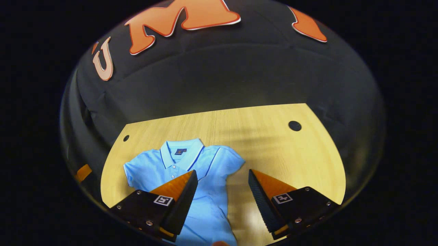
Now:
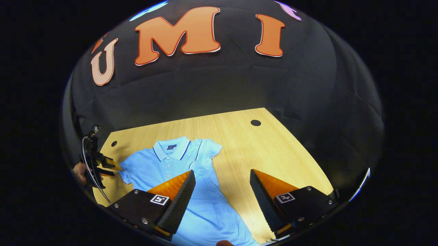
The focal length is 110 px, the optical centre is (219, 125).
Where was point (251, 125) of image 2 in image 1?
[287, 129]
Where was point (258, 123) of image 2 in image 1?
[298, 126]
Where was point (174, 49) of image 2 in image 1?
[172, 28]
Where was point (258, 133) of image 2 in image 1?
[295, 142]
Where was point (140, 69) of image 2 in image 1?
[137, 58]
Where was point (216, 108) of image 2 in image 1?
[243, 100]
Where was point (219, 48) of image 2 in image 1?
[238, 19]
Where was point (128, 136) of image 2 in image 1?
[140, 131]
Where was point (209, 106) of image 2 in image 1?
[235, 97]
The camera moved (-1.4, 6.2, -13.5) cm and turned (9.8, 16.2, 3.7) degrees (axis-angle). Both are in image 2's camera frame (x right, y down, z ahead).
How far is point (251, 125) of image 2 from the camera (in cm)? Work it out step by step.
In image 1: (287, 129)
Lens distortion: too large to triangulate
Depth: about 50.4 cm
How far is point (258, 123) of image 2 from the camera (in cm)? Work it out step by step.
In image 1: (298, 126)
Lens distortion: too large to triangulate
Depth: about 51.8 cm
